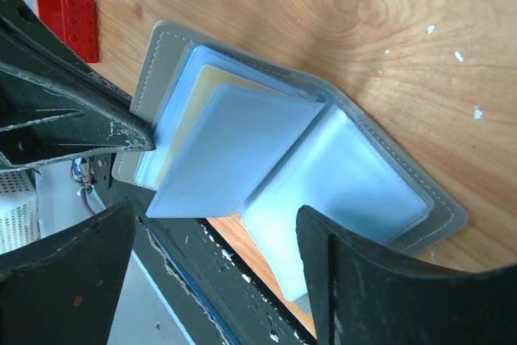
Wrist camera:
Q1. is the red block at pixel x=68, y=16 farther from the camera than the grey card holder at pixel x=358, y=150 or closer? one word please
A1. farther

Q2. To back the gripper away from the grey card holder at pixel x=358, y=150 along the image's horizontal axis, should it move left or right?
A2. left

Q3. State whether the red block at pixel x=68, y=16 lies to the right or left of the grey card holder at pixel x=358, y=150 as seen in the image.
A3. left

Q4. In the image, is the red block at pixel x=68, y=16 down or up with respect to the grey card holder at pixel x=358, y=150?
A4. up

